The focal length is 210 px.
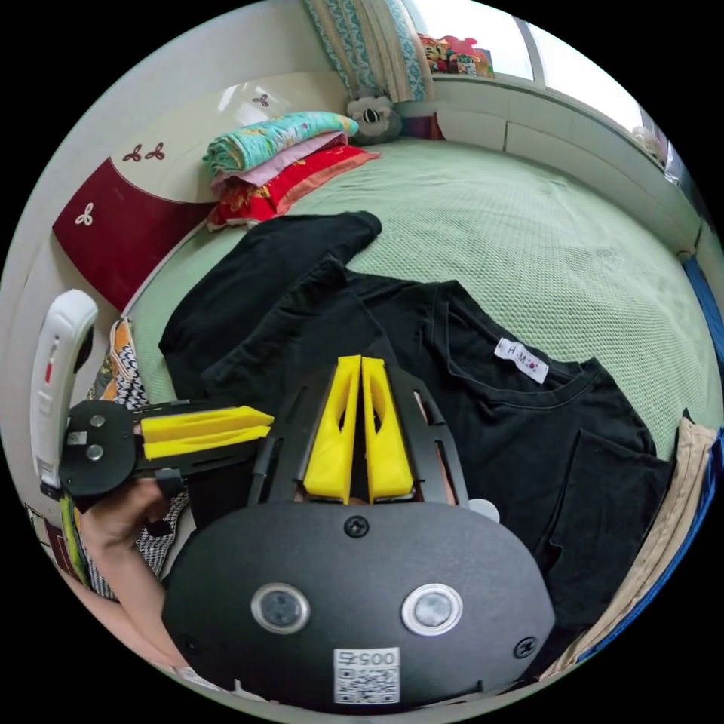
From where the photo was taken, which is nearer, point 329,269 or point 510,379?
point 510,379

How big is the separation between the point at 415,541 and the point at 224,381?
0.232m

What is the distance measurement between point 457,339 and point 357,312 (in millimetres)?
111

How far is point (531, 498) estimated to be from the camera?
12.6 cm

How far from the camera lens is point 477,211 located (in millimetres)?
296

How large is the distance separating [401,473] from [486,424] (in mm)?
135

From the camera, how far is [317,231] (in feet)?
0.930

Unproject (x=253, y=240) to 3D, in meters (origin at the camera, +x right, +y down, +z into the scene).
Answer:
(-0.198, -0.225, 0.305)

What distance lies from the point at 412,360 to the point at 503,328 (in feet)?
0.348

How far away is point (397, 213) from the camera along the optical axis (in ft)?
1.068

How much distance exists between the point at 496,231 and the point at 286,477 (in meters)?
0.401

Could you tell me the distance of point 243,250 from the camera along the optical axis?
0.303 meters

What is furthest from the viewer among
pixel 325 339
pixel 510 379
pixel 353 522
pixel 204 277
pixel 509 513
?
pixel 204 277

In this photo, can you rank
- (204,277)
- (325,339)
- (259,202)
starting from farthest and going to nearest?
(259,202) > (204,277) > (325,339)

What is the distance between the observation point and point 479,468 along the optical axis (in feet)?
0.492

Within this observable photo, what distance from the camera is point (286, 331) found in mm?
224

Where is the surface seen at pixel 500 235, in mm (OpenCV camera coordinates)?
(214, -209, 255)

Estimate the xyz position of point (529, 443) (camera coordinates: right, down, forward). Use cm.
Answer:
(14.4, 6.6, 14.5)

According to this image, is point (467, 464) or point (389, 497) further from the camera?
point (467, 464)

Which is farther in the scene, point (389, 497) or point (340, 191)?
point (340, 191)

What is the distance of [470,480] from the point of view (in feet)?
0.489

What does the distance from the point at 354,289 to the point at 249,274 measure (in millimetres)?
169

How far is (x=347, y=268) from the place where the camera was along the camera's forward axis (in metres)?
0.260
